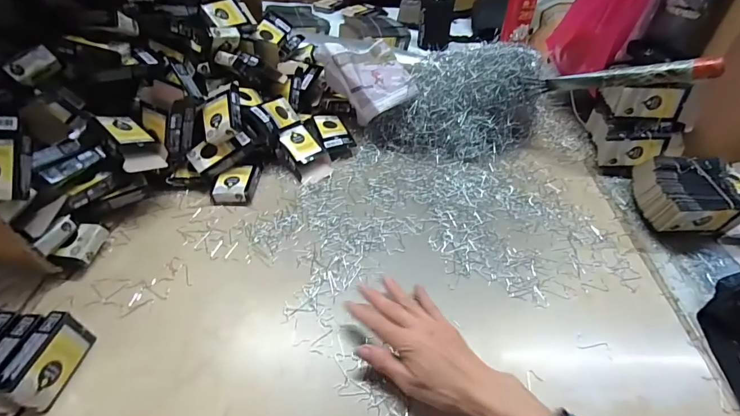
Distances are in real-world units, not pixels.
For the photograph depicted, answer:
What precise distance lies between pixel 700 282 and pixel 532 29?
724 mm

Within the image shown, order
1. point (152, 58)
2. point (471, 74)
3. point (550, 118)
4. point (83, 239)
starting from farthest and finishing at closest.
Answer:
point (550, 118) → point (471, 74) → point (152, 58) → point (83, 239)

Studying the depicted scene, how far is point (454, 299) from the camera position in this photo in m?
0.456

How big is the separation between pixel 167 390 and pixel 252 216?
0.767 feet

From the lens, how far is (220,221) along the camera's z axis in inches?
20.83

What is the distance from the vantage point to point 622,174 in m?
0.599

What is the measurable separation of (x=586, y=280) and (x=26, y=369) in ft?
1.954

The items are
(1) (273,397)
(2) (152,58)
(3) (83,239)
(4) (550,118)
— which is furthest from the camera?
(4) (550,118)

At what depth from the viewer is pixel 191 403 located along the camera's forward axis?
1.216ft

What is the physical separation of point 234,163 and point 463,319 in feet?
1.310

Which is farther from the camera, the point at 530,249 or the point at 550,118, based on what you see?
the point at 550,118

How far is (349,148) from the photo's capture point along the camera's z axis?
2.065 feet

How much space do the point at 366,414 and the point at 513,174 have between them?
0.437m

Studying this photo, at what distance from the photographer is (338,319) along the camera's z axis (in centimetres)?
43.2

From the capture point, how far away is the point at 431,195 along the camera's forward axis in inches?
22.58

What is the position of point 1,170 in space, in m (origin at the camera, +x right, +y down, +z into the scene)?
(-0.374, -0.039, 0.386)

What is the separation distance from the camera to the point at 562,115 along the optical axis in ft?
2.420

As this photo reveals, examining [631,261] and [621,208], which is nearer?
[631,261]

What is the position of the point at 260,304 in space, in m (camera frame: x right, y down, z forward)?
(-0.127, 0.113, 0.443)

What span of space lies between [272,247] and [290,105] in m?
0.268

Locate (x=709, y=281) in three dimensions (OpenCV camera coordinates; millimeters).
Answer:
(437, 94, 471)

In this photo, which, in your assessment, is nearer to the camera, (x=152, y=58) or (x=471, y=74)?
(x=152, y=58)

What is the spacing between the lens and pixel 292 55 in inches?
28.72
